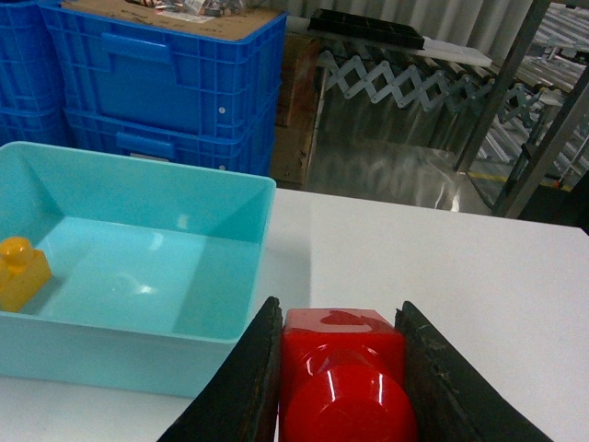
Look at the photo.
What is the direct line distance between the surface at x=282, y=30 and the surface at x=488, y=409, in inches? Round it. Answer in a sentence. Measured in 3D, the distance from the surface at x=282, y=30 to the surface at x=488, y=409 is 35 in.
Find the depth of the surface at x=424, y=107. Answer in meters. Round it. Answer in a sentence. From where the picture was taken, the surface at x=424, y=107 is about 1.50 m away.
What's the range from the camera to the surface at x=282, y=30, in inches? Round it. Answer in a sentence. Relative to the camera, the surface at x=282, y=30 sits at a depth of 32 in.
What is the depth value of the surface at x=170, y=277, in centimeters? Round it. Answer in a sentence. The surface at x=170, y=277 has a depth from the camera of 44 cm.
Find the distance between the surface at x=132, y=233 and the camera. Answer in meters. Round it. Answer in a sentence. Seen from the camera, the surface at x=132, y=233 lies at a depth of 0.49 m.
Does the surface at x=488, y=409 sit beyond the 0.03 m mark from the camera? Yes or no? yes
